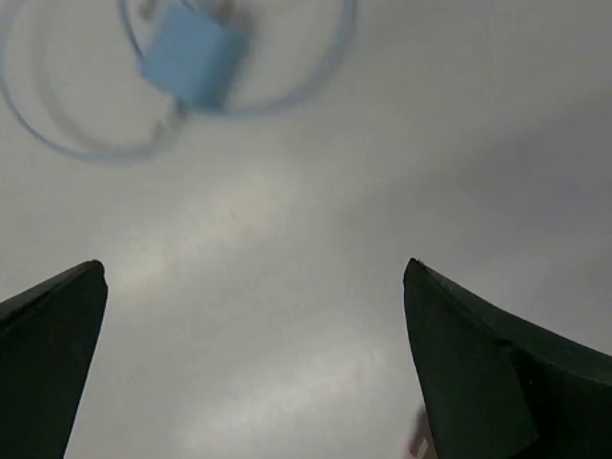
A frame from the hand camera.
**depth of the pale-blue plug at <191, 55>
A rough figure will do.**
It's roughly 27 cm from the lens.

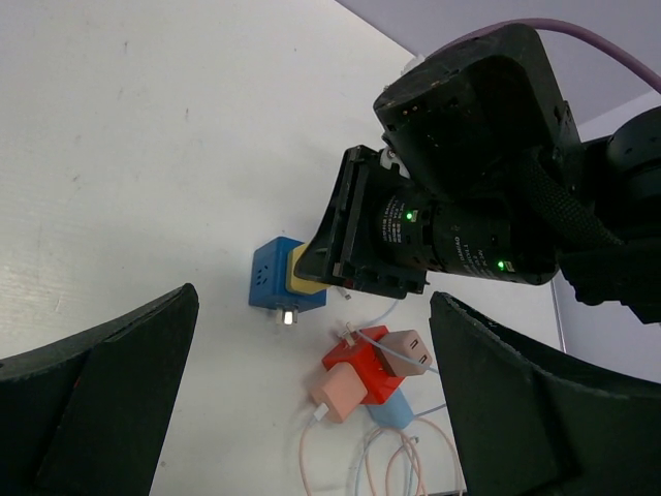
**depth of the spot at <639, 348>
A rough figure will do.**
It's roughly 72 cm from the lens.

